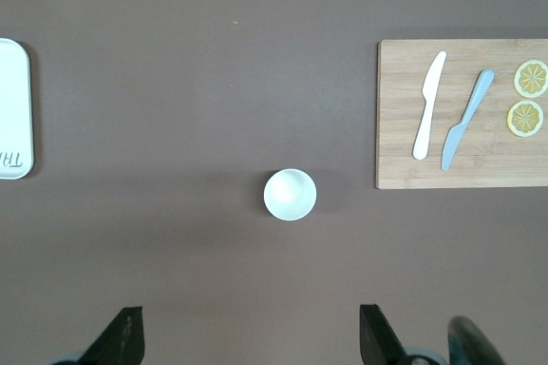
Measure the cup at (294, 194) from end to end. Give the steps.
Real size: about 8.4 cm
Opposite edges: (264, 194), (315, 194)
Size in pixels = 315 - 264 = 51 px
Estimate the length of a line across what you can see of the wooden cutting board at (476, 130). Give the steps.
Real size: about 23.8 cm
Opposite edges: (476, 40), (476, 186)
Size in pixels = 186 - 40 = 146 px
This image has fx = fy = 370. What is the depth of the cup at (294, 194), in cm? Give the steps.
Depth = focal length * real size / size in pixels = 370 * 8.4 / 51 = 60.9 cm
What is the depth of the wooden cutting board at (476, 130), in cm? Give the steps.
Depth = focal length * real size / size in pixels = 370 * 23.8 / 146 = 60.3 cm
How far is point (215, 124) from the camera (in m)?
0.601
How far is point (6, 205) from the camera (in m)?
0.607
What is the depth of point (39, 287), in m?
0.626
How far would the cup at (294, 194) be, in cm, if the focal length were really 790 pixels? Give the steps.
Depth = focal length * real size / size in pixels = 790 * 8.4 / 51 = 130.1 cm
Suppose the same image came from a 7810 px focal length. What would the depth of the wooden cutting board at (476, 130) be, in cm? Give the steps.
Depth = focal length * real size / size in pixels = 7810 * 23.8 / 146 = 1273.1 cm
